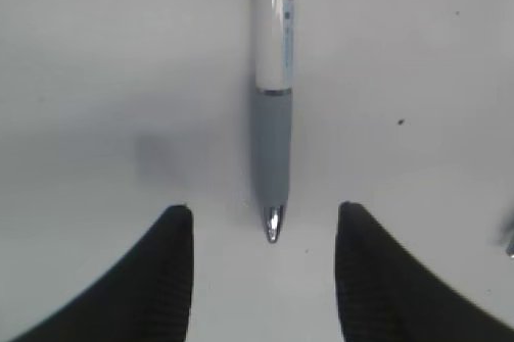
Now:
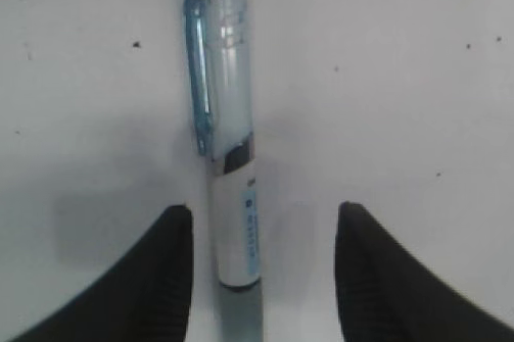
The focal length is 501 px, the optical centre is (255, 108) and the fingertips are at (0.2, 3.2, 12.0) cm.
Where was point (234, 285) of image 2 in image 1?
[269, 89]
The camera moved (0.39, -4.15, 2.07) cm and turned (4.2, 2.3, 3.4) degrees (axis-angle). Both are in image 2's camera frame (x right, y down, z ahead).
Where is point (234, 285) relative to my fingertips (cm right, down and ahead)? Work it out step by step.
Same point in image 1: (269, 89)
Lens distortion: small
With the camera's turn undone = (269, 89) rotated by (-4.2, -2.3, -3.4) degrees = (249, 126)
Disparity in y = 126 - 285 = -159 px
Pixels from centre = 126 - 108 = 18 px
Depth = (focal length · move down - pixels from centre · move ahead) / disparity = (501 · (-4.15) - 18 · 2.07) / (-159) = (-2079.15 - 37.26) / (-159) = -2116.41 / (-159) = 13.3 cm
Right of the camera = (x - centre x) · depth / focal length = (234 - 255) · 13.3 / 501 = -0.6 cm
Down from the camera = (y - centre y) · depth / focal length = (285 - 108) · 13.3 / 501 = 4.7 cm
From the fingertips = (right, down, depth) - fingertips = (-0.6, 4.7, 13.3) - (0.2, 3.2, 12.0) = (-0.8, 1.5, 1.3) cm
Between the fingers? no
